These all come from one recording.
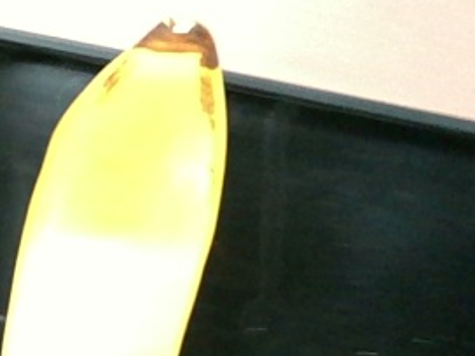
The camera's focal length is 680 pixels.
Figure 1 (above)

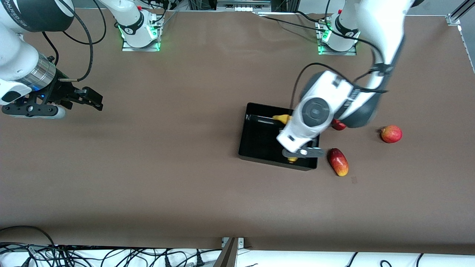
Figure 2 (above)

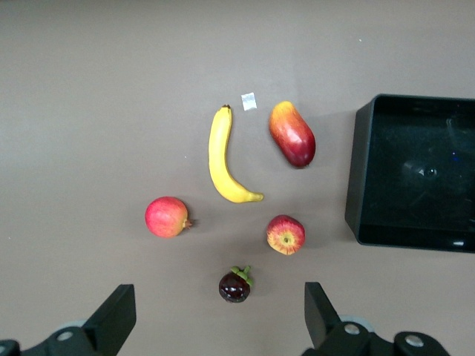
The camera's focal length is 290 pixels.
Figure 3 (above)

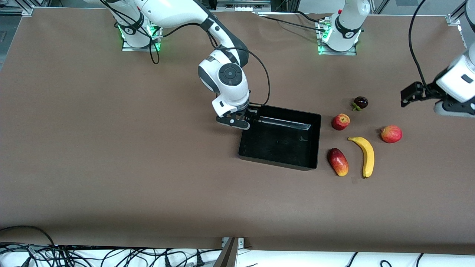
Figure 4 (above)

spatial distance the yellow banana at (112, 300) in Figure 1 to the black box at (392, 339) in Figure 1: 26.0 centimetres
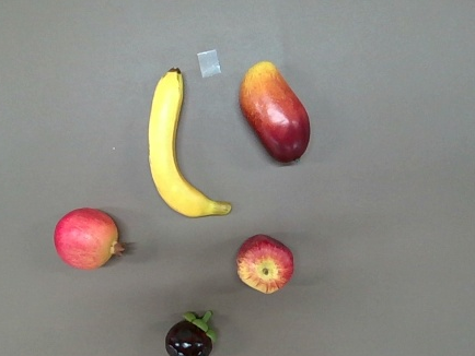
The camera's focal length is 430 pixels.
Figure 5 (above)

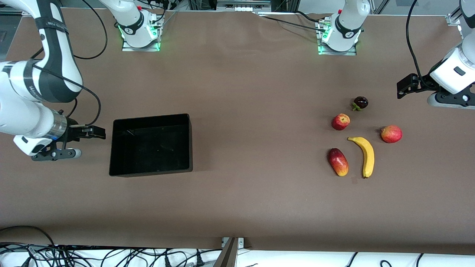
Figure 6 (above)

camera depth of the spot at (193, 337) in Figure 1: 34.2 centimetres
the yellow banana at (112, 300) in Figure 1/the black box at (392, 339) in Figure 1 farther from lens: the black box
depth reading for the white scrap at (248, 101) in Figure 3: 54.6 centimetres
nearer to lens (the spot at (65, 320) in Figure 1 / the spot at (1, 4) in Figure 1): the spot at (65, 320) in Figure 1
